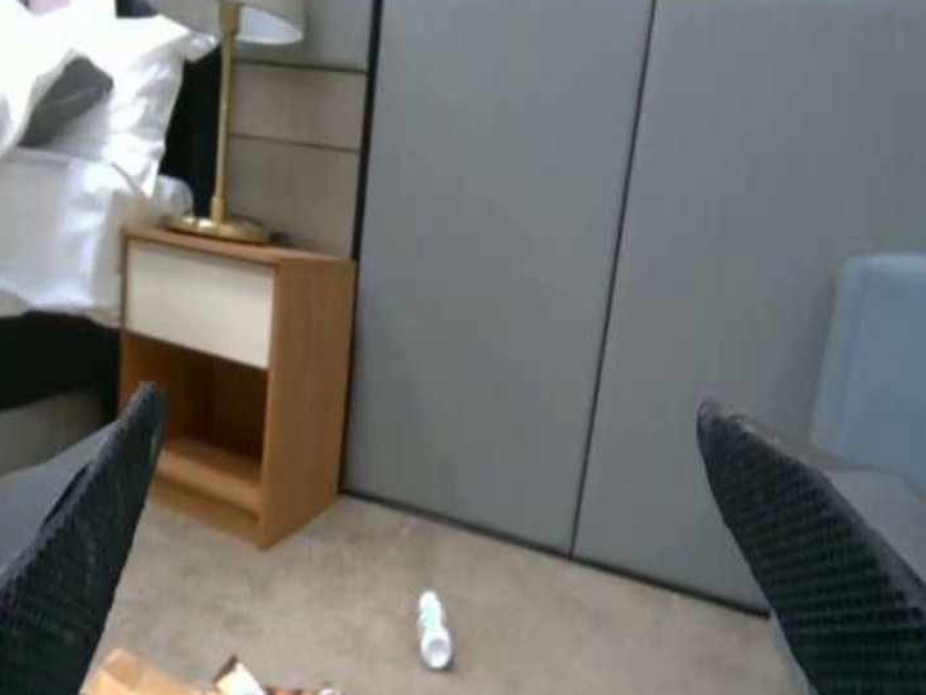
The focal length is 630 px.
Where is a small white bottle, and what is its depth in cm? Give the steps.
Location: (431, 630)
Endpoints: (432, 591), (437, 670)
Size in pixels = sqrt((437 - 432)**2 + (670 - 591)**2) = 79 px
Real size ~ 11.6 cm
Depth = focal length * real size / size in pixels = 630 * 11.6 / 79 = 92.5 cm
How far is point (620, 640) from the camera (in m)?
1.110
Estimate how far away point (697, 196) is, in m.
1.201
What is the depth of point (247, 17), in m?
1.294
